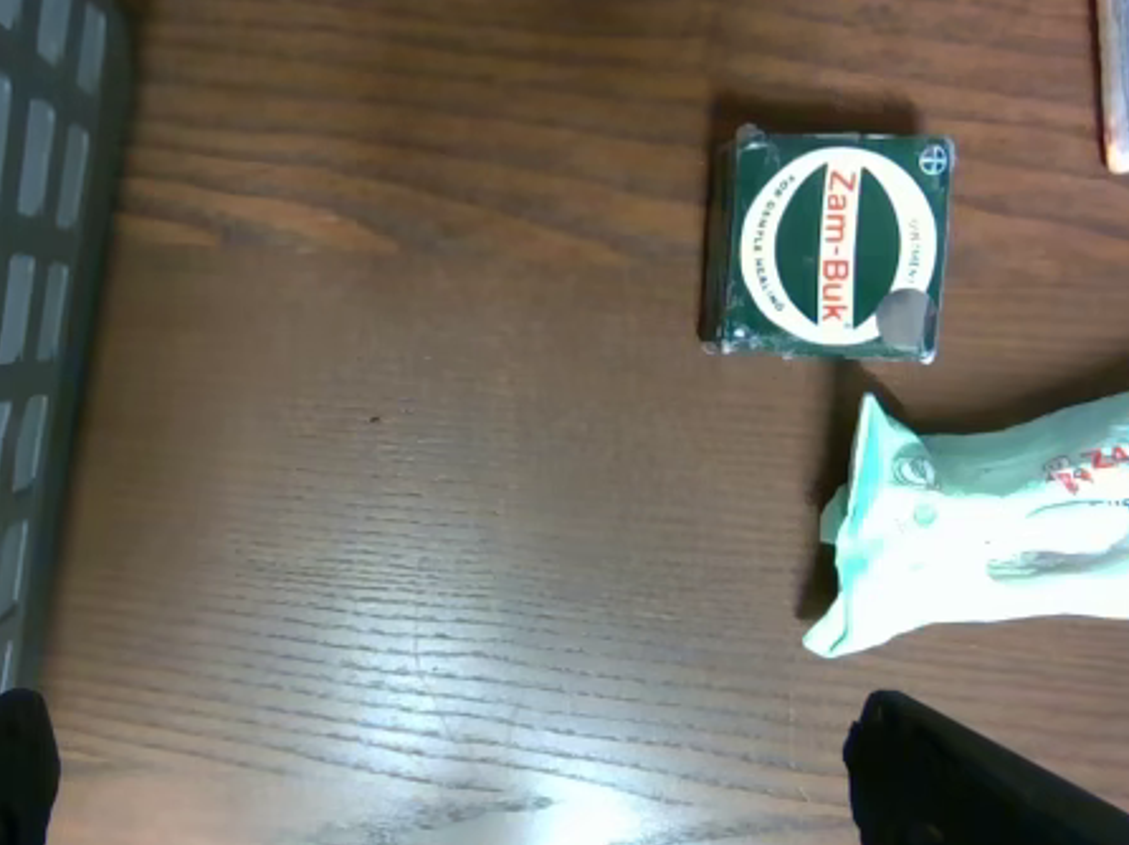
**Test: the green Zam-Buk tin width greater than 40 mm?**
yep

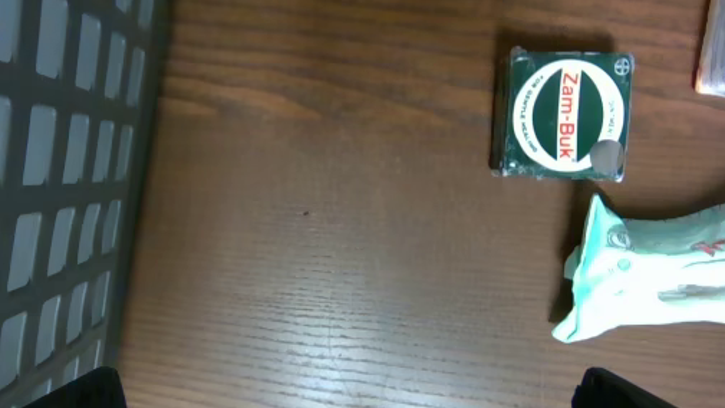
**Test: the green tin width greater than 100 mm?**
nope

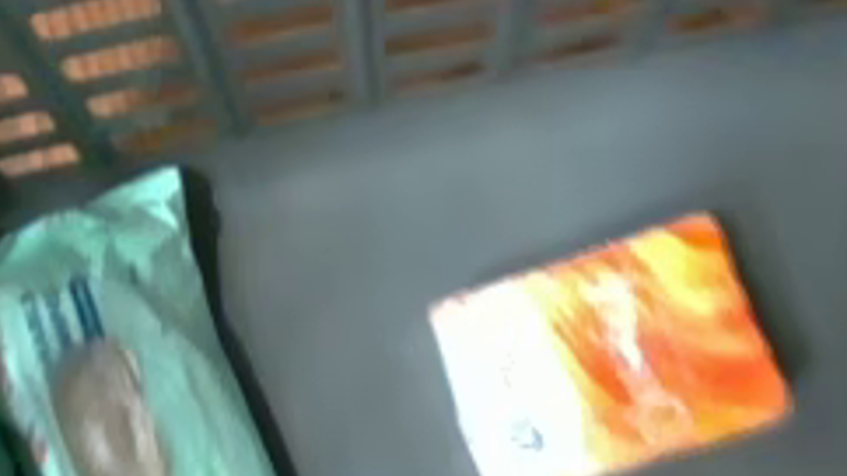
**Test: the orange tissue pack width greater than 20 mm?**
yep

